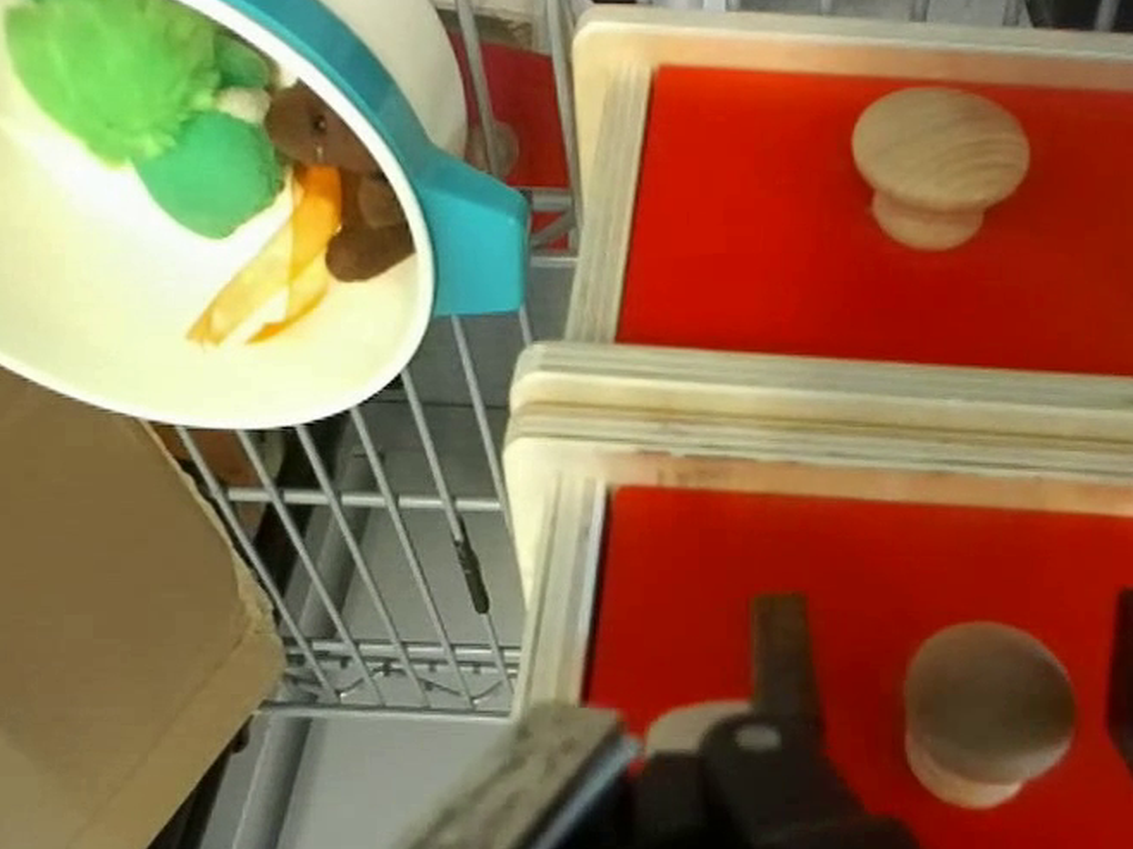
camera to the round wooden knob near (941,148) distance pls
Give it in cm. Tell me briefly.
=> Along the camera's viewing axis, the round wooden knob near (941,148) is 23.2 cm out.
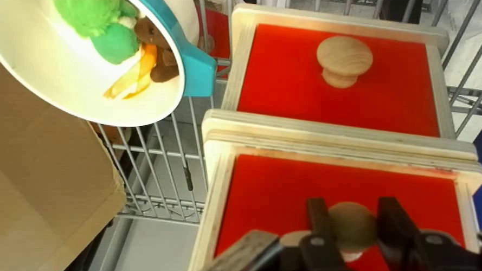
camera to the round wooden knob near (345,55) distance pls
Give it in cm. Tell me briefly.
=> Along the camera's viewing axis, the round wooden knob near (345,55) is 23.0 cm out.
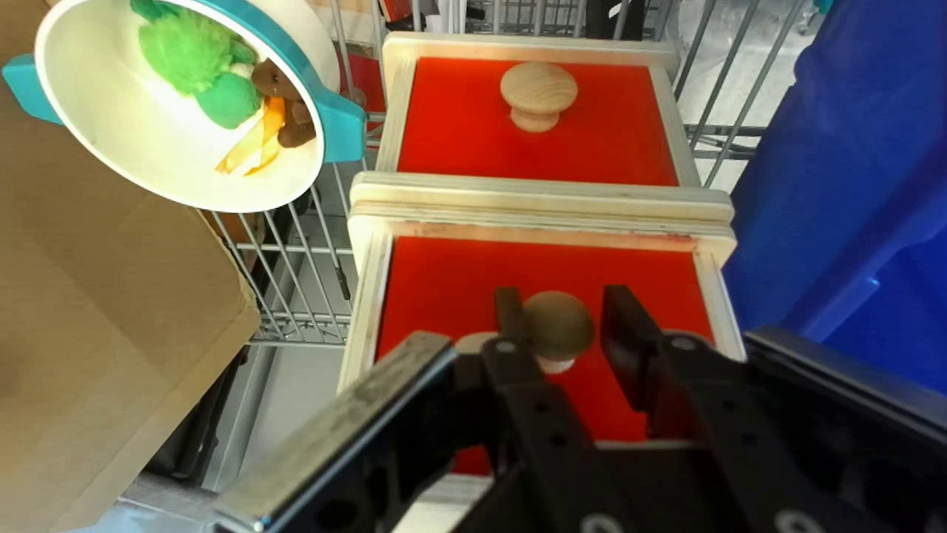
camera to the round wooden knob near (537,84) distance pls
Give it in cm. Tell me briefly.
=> Along the camera's viewing axis, the round wooden knob near (537,84) is 23.1 cm out.
